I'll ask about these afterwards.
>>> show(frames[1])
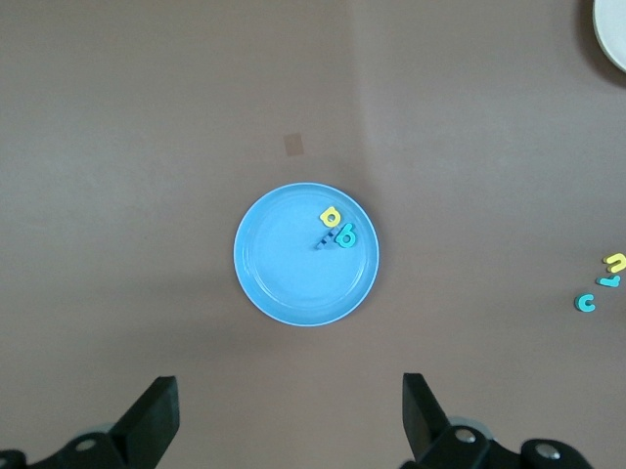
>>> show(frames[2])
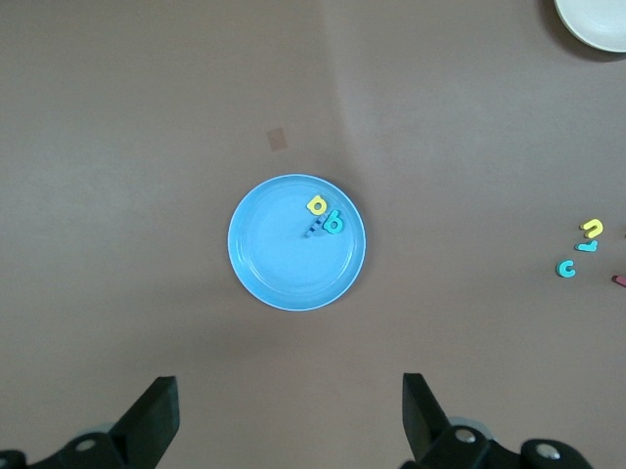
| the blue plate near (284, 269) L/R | left |
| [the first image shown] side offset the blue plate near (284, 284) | left 0.034 m |
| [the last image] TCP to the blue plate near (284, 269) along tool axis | 0.402 m |
